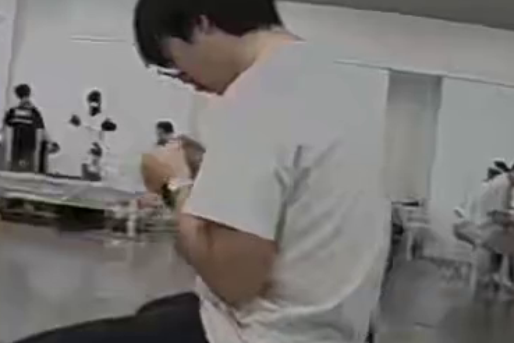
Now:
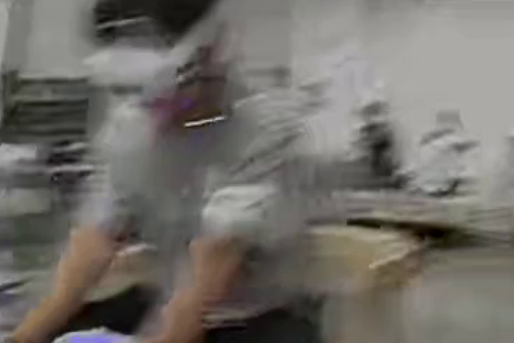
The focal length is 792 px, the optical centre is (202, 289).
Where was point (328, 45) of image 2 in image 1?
out of view
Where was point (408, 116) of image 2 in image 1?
[56, 98]
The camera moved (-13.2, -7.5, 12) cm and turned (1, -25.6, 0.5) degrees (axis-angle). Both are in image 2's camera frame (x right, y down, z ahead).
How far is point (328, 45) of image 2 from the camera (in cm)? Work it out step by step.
Match in image 1: out of view, so can't triangulate
Depth ~ 908.8 cm
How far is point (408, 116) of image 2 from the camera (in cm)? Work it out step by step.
Match in image 1: (56, 98)
Lens distortion: too large to triangulate
Depth ~ 874.7 cm
